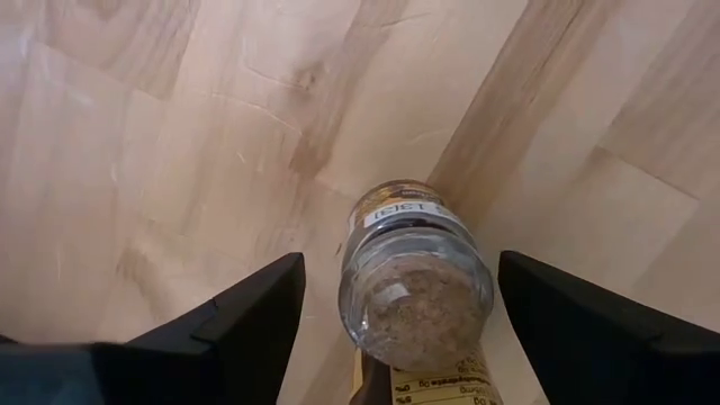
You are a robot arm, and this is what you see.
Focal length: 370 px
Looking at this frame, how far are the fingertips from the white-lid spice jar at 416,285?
approx. 2.4 cm
